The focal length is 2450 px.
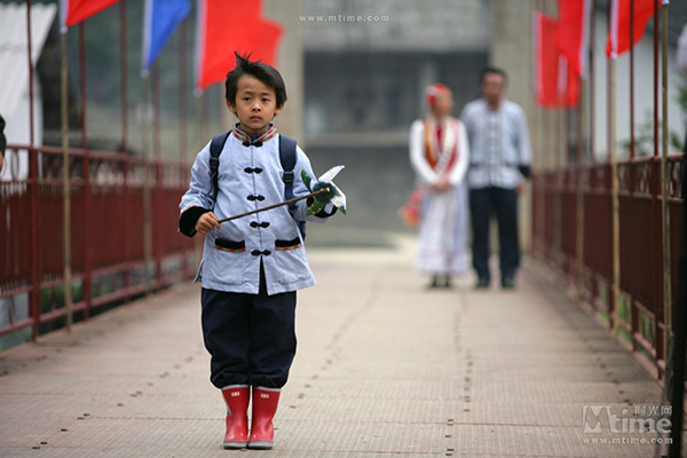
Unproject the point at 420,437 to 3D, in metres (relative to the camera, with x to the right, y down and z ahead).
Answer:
(0.30, 0.81, 9.48)

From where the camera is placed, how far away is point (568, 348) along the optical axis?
14.8 metres

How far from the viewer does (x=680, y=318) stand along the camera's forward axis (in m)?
6.70

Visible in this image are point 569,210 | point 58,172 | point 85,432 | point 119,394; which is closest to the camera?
point 85,432

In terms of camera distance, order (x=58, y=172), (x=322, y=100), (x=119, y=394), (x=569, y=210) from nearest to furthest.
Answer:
(x=119, y=394) → (x=58, y=172) → (x=569, y=210) → (x=322, y=100)

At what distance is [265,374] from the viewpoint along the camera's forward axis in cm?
917

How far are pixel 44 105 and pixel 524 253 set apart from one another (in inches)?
296

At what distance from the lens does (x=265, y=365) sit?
9.18m

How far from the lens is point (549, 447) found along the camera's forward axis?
30.0ft

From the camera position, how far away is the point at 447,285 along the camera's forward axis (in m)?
23.5

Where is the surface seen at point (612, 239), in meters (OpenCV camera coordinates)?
(1.76, 0.07, 16.00)

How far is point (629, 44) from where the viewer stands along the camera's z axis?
14031mm

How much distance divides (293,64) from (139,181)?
15871 mm

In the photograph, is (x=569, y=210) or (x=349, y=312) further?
(x=569, y=210)

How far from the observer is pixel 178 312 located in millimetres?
19219

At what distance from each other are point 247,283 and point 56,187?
23.6 ft

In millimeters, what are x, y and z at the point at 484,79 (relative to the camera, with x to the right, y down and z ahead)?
(1317, -1391, 22781)

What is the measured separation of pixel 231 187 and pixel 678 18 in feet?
39.3

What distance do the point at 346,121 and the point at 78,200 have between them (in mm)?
55037

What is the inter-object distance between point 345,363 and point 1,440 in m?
4.35

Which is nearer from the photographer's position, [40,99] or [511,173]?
[511,173]

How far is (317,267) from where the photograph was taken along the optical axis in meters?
30.2

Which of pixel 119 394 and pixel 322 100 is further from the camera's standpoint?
pixel 322 100
